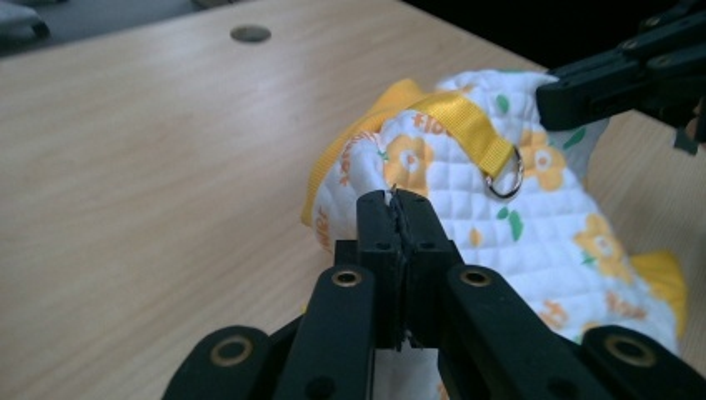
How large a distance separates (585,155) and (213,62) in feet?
1.20

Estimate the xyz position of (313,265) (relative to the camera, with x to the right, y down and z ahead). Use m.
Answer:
(-0.026, 0.044, 0.241)

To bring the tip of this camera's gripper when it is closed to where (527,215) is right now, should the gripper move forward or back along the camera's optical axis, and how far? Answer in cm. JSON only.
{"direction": "forward", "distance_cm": 3.5}

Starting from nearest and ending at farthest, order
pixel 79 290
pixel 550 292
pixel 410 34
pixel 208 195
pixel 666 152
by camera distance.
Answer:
pixel 550 292
pixel 79 290
pixel 208 195
pixel 666 152
pixel 410 34

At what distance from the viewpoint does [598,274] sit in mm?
133

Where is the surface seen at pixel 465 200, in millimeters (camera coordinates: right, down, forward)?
(41, 0, 133)

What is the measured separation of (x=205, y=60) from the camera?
39.3 cm

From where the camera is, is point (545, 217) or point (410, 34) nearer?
point (545, 217)

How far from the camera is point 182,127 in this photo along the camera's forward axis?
0.32m

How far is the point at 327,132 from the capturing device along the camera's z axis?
333 mm

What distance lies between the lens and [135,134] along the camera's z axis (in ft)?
1.01

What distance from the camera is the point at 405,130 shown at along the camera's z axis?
0.447 ft

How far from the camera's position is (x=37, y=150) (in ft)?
0.94

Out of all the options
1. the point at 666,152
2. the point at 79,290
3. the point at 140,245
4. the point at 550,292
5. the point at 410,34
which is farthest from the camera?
the point at 410,34

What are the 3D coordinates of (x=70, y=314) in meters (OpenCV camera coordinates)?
(-0.163, 0.065, 0.206)

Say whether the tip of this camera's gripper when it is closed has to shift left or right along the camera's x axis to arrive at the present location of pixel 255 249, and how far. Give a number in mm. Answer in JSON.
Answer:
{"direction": "left", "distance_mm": 76}

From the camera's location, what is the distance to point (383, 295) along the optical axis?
79mm

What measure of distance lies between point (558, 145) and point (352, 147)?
0.10 meters

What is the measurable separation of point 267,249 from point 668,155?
39.0 cm

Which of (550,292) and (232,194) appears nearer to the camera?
(550,292)

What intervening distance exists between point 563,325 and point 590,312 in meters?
0.01

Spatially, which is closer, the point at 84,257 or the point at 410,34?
the point at 84,257

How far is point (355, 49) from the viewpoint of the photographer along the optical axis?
442 millimetres

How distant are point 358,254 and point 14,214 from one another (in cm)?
28.7

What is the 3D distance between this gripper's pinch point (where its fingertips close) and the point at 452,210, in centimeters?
3.0

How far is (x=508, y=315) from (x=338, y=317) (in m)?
0.03

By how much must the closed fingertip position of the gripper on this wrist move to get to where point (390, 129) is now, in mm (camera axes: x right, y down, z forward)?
(5, -35, 28)
